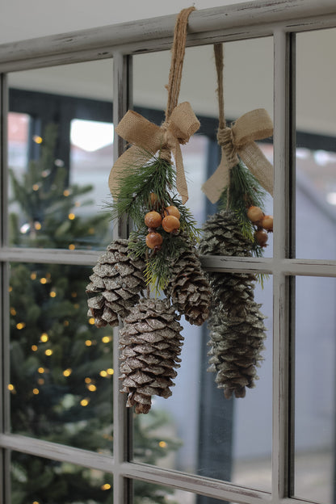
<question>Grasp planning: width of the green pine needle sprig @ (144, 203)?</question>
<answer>69 mm</answer>
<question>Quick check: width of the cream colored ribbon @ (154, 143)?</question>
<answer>98 mm</answer>
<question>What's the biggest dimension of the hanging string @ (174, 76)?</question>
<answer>142 mm</answer>
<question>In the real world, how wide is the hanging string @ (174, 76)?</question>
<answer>11 mm</answer>
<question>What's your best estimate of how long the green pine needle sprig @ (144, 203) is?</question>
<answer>126 mm</answer>
